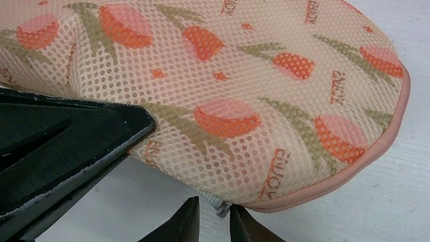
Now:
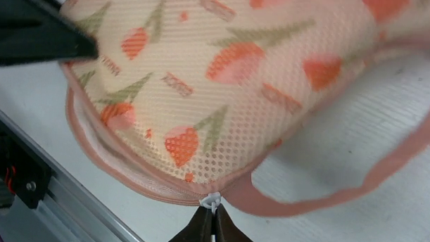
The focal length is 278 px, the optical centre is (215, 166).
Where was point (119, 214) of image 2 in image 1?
out of view
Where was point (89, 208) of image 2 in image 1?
out of view
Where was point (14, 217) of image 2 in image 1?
out of view
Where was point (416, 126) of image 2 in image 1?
out of view
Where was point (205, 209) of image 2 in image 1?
on the gripper
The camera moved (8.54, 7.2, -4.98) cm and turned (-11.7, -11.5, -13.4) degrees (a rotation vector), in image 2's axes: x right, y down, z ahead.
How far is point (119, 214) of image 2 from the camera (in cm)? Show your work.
Same point in image 1: out of view, so can't triangulate
Depth ≈ 33.1 cm
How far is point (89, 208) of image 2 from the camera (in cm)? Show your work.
Same point in image 1: out of view, so can't triangulate
Depth ≈ 35.0 cm
